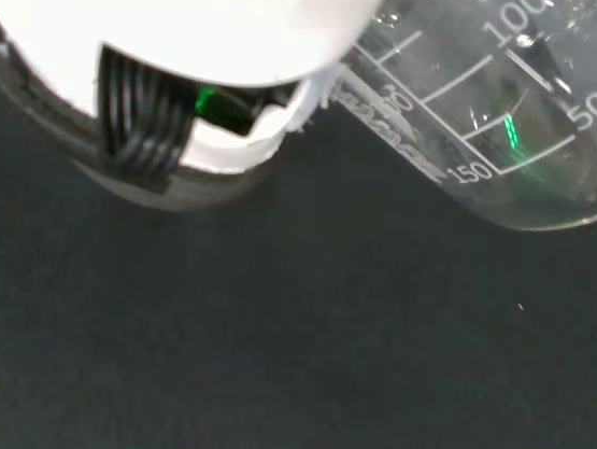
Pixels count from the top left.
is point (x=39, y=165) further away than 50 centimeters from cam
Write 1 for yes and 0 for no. 0
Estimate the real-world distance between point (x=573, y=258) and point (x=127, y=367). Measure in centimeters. 18.2 centimeters
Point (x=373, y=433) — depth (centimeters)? 25.1 centimeters
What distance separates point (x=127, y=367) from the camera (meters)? 0.243 meters
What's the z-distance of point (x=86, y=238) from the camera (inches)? 9.7 inches
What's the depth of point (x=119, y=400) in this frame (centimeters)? 24.0 centimeters
